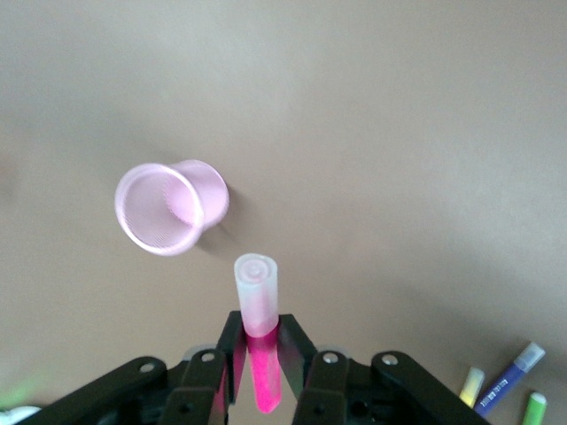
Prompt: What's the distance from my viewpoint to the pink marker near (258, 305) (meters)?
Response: 0.125 m

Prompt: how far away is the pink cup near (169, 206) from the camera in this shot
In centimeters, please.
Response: 41.6 cm

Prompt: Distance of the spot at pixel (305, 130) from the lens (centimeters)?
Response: 39.6 cm

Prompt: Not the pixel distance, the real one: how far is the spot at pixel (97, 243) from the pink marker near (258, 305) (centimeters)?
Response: 42.4 cm

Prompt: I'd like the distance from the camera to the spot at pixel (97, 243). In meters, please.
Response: 0.468 m

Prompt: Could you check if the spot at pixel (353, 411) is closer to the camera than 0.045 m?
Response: no

